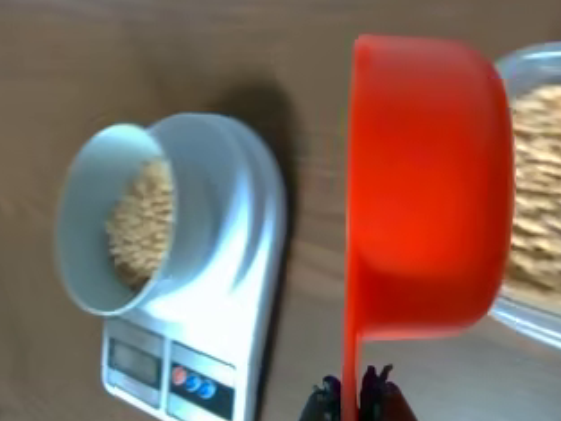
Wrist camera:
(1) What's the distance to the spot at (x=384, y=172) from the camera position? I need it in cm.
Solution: 8.8
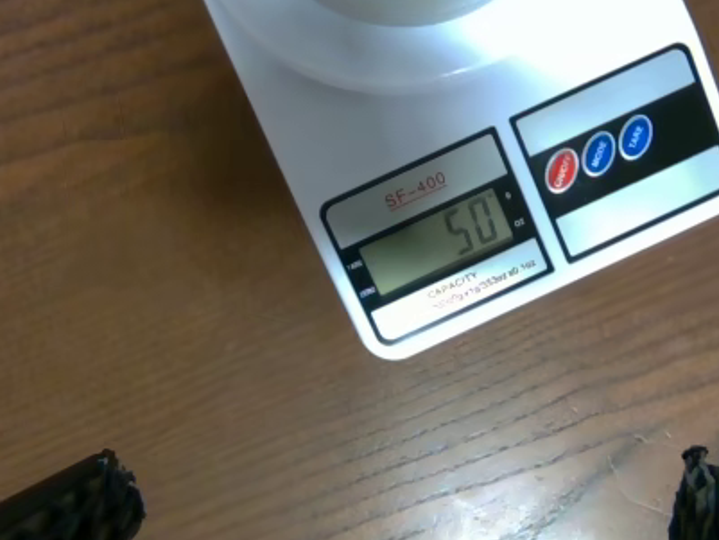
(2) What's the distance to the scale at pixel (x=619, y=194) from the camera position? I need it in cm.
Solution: 20.0
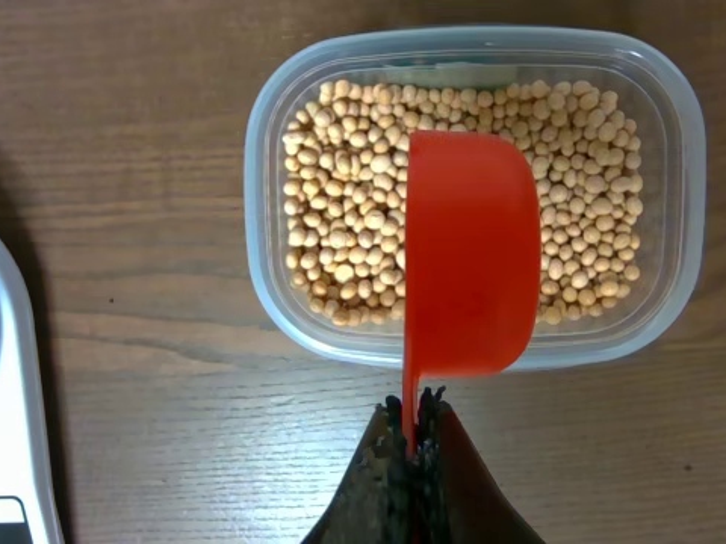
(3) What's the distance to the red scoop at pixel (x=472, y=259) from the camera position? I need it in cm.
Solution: 8.9
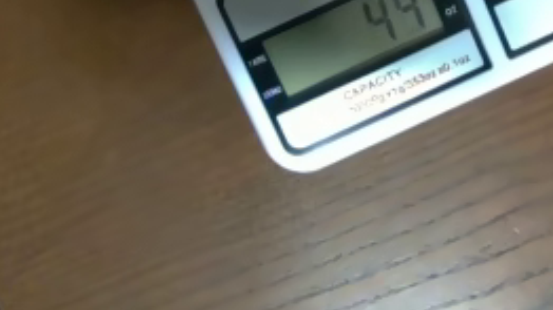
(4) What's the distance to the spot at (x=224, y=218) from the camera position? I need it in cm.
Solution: 22.7
